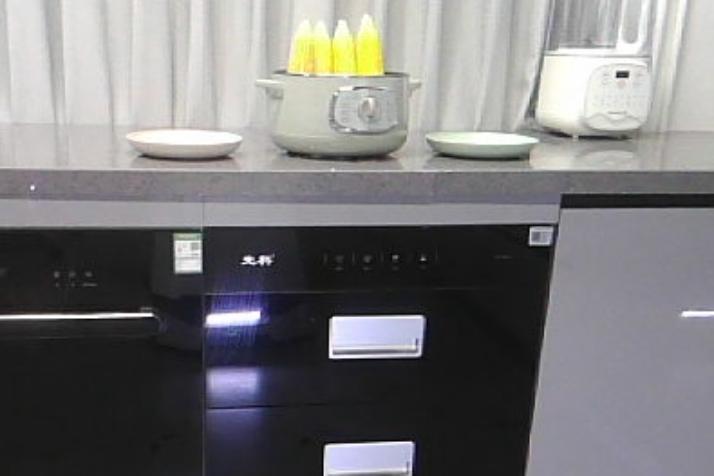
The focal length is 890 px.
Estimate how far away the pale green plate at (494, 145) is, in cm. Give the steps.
True size ≈ 18.2 cm
Edge pixels: (429, 145), (535, 145)
Size in pixels = 535 - 429 = 106 px
Distance = focal length * true size / size in pixels = 890 * 18.2 / 106 = 152.8 cm
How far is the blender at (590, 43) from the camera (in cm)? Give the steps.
True size ≈ 23.1 cm
Edge pixels: (547, 38), (655, 52)
Size in pixels = sqrt((655 - 547)^2 + (52 - 38)^2) = 109 px
Distance = focal length * true size / size in pixels = 890 * 23.1 / 109 = 188.6 cm
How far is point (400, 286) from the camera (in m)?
1.490
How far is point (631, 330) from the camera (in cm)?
157.1
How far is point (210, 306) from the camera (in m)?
1.454
